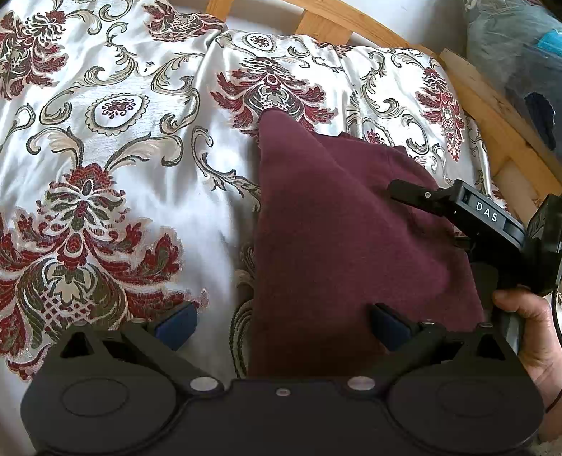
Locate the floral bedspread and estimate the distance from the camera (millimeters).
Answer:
[136,137], 204 millimeters

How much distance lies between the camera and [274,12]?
0.410 meters

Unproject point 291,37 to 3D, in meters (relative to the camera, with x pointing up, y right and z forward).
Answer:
(0.366, 0.019, 0.420)

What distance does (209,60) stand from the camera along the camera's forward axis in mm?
288

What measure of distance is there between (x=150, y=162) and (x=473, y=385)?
0.238 meters

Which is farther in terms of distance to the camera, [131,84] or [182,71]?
[182,71]

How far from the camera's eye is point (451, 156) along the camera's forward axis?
0.390 metres

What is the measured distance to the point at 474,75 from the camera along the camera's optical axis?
43.7 cm

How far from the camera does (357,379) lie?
0.059 m

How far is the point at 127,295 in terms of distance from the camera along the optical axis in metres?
0.133

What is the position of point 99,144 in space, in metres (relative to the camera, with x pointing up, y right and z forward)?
(0.074, -0.155, 0.185)

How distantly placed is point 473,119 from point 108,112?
650mm

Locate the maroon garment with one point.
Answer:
(334, 228)

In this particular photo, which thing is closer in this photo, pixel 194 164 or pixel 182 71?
pixel 194 164

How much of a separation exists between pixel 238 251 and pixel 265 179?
0.197 feet

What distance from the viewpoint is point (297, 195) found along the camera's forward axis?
0.603 feet

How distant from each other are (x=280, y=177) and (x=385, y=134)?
0.808ft

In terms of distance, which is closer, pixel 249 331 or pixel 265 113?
pixel 249 331

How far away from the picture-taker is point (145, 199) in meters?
0.180
